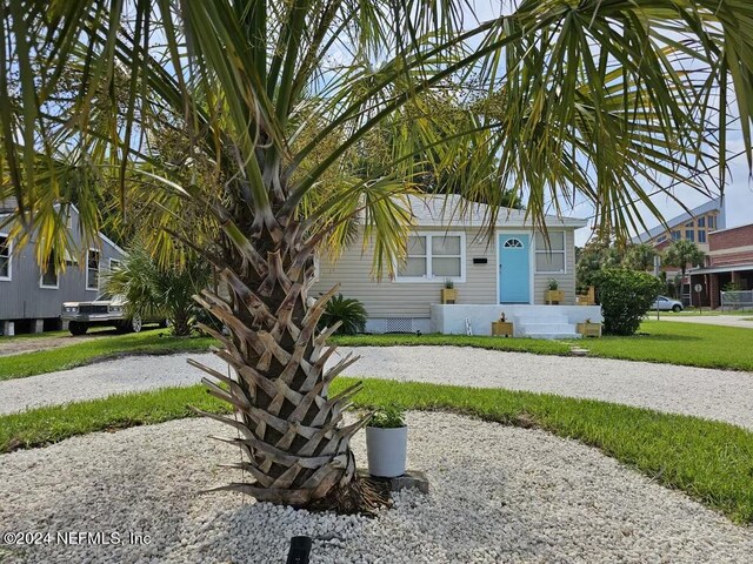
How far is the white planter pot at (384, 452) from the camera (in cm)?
326.0
